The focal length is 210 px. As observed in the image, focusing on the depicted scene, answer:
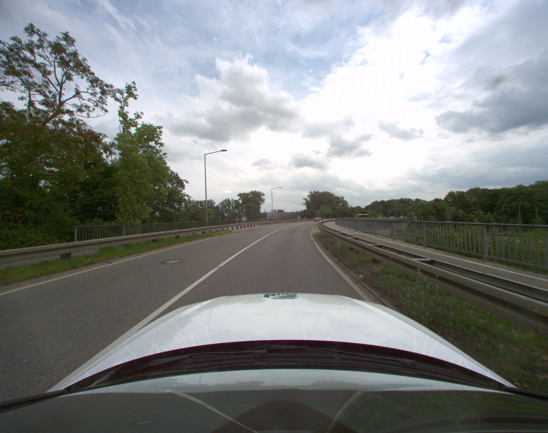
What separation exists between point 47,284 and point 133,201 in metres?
9.05

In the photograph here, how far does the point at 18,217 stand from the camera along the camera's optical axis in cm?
855

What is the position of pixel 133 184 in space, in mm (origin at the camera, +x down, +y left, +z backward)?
(-1897, 8978, -12795)

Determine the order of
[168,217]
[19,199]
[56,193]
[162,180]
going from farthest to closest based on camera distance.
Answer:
[168,217]
[162,180]
[56,193]
[19,199]

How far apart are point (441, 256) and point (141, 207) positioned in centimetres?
1628

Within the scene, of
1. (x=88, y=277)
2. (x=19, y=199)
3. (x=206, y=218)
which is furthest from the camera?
(x=206, y=218)

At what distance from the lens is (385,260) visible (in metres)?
4.51

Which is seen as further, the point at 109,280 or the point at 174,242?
the point at 174,242

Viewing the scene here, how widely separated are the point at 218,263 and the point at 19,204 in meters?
9.41

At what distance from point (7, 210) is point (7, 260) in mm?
5861

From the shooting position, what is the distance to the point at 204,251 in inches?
365

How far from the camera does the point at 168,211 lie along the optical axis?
21897 millimetres

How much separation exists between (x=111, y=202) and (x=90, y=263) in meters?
11.1

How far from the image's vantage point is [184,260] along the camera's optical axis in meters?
7.40

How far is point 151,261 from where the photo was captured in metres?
7.21

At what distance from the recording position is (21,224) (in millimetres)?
8498

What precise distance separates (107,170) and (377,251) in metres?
20.5

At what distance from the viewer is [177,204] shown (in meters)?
22.1

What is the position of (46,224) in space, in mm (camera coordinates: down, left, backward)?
(407, 10427, -9253)

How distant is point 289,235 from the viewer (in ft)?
54.7

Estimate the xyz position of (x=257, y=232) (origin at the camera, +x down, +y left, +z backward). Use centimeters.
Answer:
(160, 197, -1972)

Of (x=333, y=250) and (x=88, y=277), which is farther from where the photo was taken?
(x=333, y=250)

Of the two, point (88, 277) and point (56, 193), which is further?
point (56, 193)
